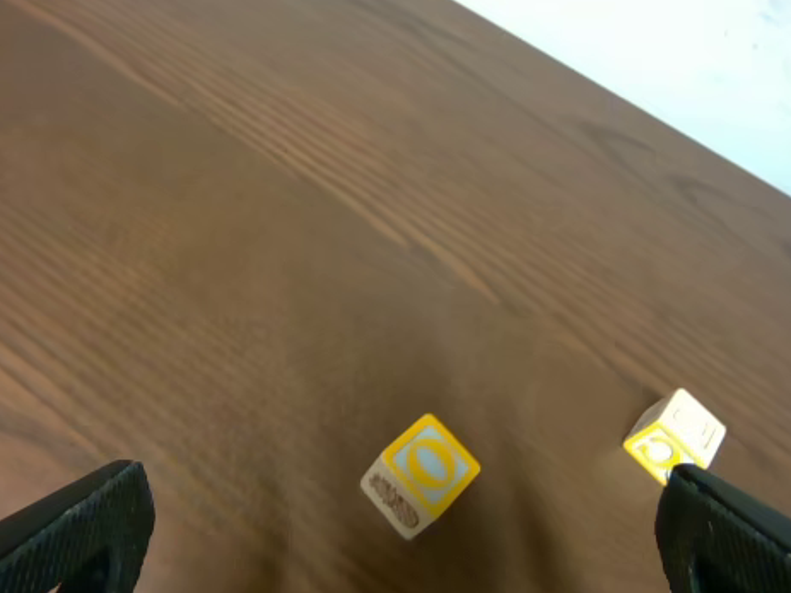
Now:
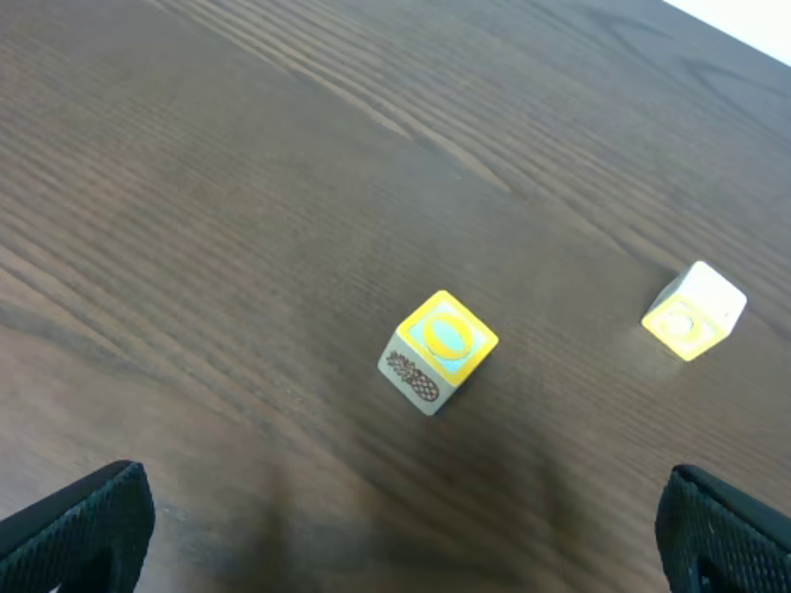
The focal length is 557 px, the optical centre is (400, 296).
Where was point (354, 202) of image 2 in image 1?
[349, 310]
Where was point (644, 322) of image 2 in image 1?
[626, 445]
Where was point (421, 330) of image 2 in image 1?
[404, 457]
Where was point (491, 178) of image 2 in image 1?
[483, 290]
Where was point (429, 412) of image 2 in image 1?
[409, 537]
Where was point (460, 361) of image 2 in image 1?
[442, 490]
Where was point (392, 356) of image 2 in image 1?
[374, 478]
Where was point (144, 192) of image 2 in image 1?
[145, 292]
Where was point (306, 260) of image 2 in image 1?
[298, 369]
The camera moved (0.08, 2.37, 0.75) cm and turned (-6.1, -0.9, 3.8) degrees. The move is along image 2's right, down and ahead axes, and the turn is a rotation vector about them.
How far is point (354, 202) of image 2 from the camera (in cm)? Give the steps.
Match in image 1: (349, 310)
Lens distortion: small
Corrected for the turn = (349, 310) rotated by (6.1, 0.9, -3.8) degrees = (357, 254)
Shift in y = 254 − 202 = 52 px
Pixels from centre = 254 − 296 = -42 px
Depth = (focal length × move down − pixels from centre × move ahead) ÷ shift = (557 × 2.37 − (-42) × 0.75) ÷ 52 = (1320.09 − (-31.5)) ÷ 52 = 1351.59 ÷ 52 = 26.0 cm
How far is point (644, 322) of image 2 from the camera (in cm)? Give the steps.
Match in image 1: (626, 445)
Lens distortion: small
Corrected for the turn = (626, 445) rotated by (6.1, 0.9, -3.8) degrees = (639, 369)
Shift in y = 369 − 322 = 47 px
Pixels from centre = 369 − 296 = 73 px
Depth = (focal length × move down − pixels from centre × move ahead) ÷ shift = (557 × 2.37 − 73 × 0.75) ÷ 47 = (1320.09 − 54.75) ÷ 47 = 1265.34 ÷ 47 = 26.9 cm
